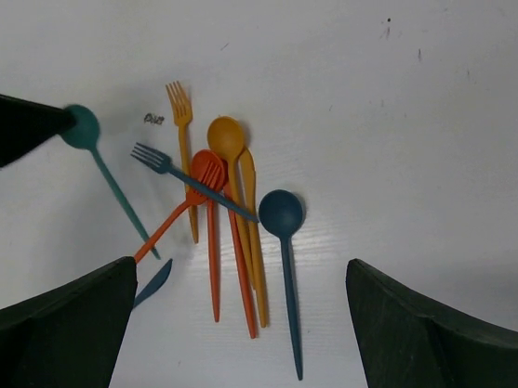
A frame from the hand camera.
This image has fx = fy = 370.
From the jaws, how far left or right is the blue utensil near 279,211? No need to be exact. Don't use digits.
Right three centimetres.
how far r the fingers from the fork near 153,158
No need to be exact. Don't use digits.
Thirty centimetres.
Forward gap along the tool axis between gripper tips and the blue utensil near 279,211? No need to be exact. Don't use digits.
Fifteen centimetres.
